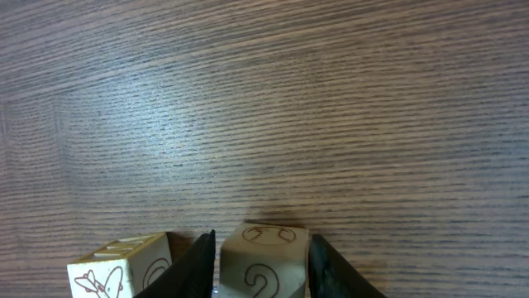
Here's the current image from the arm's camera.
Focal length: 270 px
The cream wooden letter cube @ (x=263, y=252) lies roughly 6 millimeters from the fingertips.
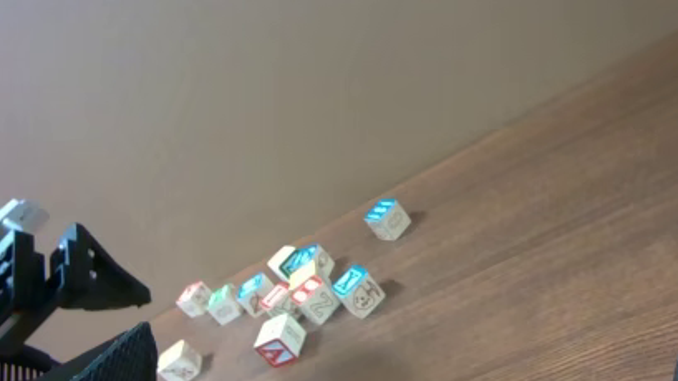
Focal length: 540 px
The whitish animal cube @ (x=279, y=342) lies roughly 407 millimeters from the fingertips.
